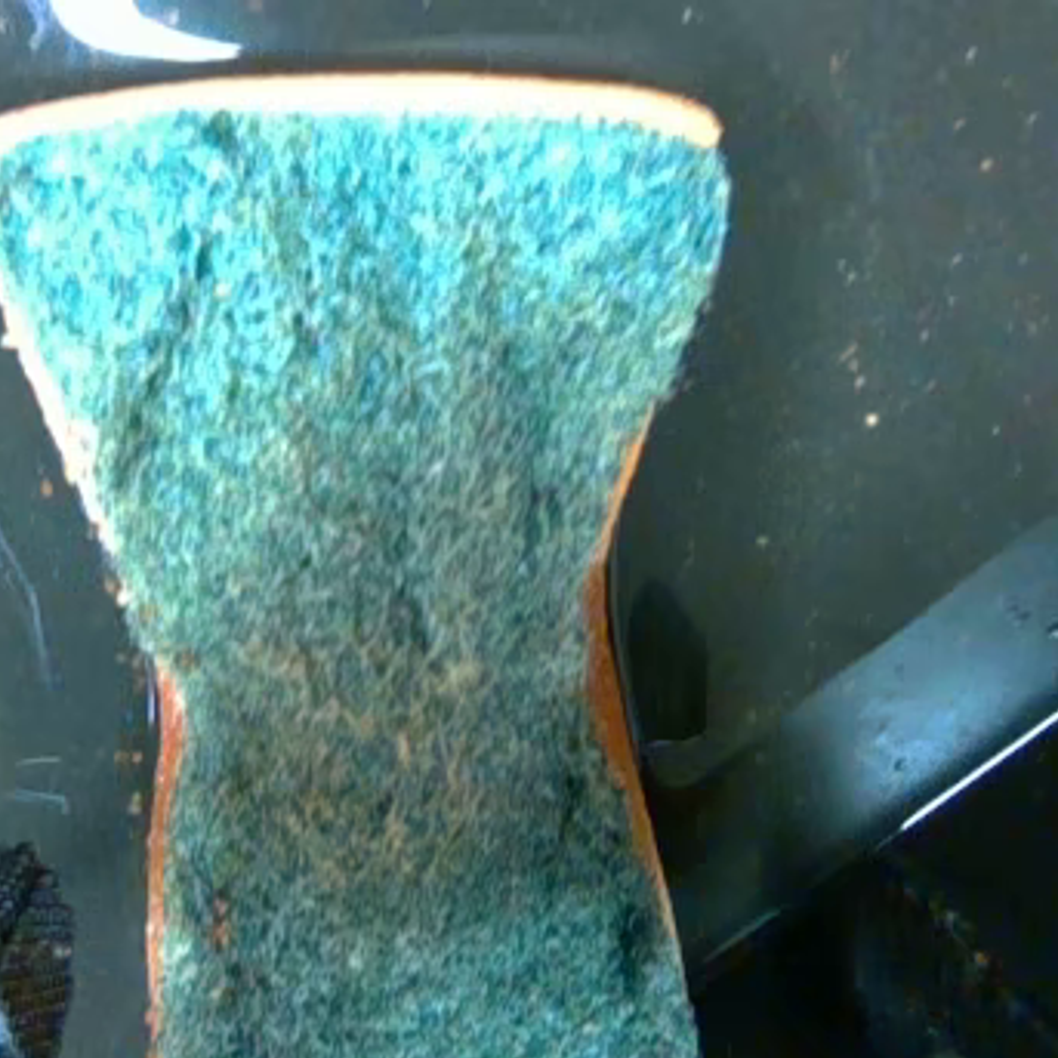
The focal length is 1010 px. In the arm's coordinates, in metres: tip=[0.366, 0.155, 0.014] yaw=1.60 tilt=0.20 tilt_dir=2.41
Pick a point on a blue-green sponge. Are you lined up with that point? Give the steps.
Blue-green sponge: pixel (387, 781)
Spot straight below the gripper: (450, 912)
Gap right in the picture ≈ -0.006 m
Gap up in the picture ≈ 0.013 m
Picture right, in the arm's axes = (cos(yaw), sin(yaw)) = (cos(1.60), sin(1.60)) = (-0.029, 1.000)
Picture up, in the arm's axes = (-sin(yaw), cos(yaw)) = (-1.000, -0.029)
Move = gap right × picture right + gap up × picture up = -0.006 × (-0.029, 1.000) + 0.013 × (-1.000, -0.029) = (-0.013, -0.006) m
Target = tip + move = (0.366, 0.155) + (-0.013, -0.006) = (0.353, 0.149) m
Length of the move = √((-0.013)² + (-0.006)²) = 0.014 m
Lined up (within 0.02 m)? 0.014 < 0.02, so yes
